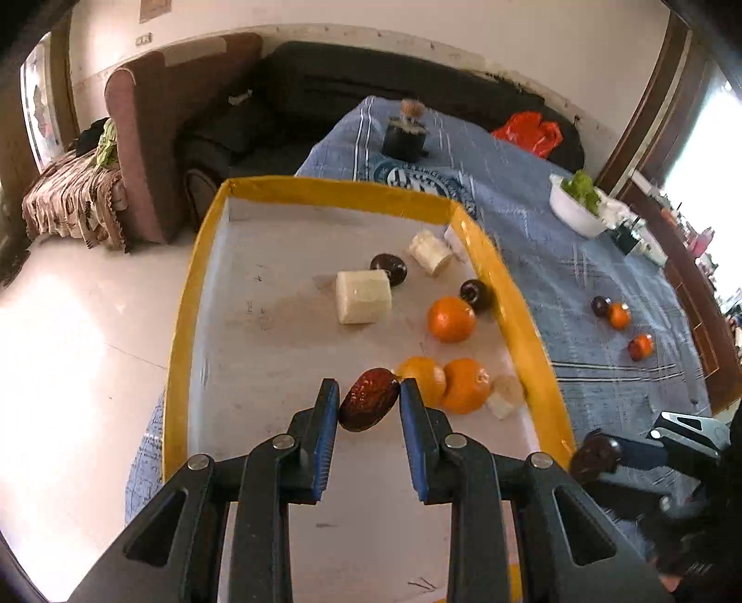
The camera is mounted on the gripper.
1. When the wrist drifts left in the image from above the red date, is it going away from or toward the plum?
away from
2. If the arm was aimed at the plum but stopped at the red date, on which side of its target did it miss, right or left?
left
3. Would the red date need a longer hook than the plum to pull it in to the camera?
no
